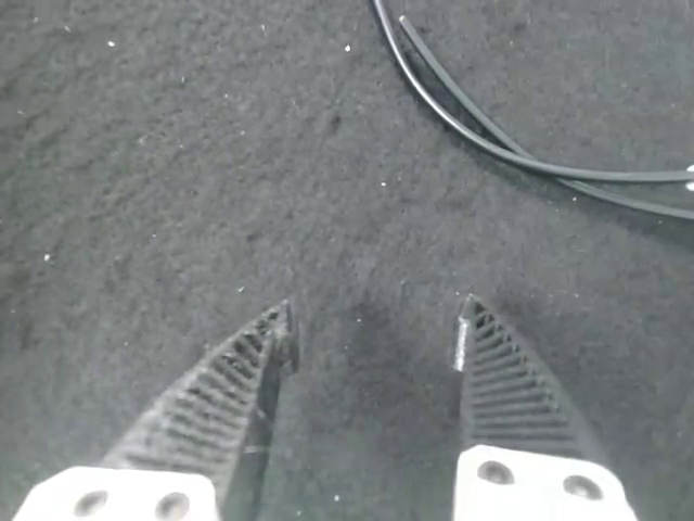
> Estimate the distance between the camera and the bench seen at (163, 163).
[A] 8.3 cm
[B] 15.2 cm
[B] 15.2 cm
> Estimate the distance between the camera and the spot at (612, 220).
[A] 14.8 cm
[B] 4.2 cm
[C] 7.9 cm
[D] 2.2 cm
[A] 14.8 cm
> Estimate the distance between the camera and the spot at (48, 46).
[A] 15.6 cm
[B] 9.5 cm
[A] 15.6 cm
